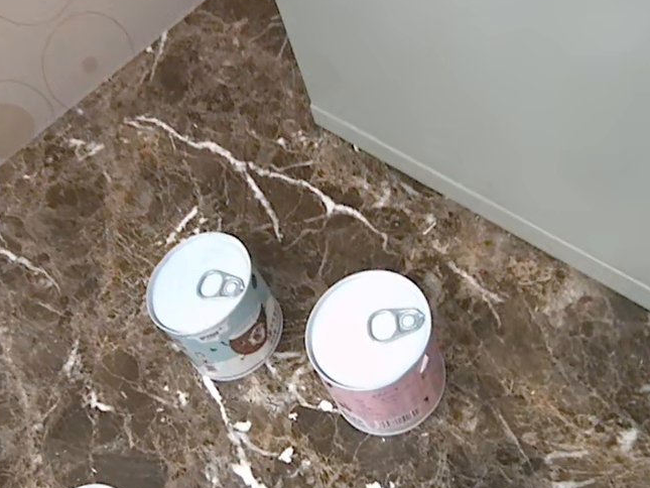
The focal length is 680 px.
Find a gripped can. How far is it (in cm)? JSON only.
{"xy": [211, 303], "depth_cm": 43.6}
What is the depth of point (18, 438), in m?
0.50
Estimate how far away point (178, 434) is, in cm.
46.7
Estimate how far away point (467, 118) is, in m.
0.41
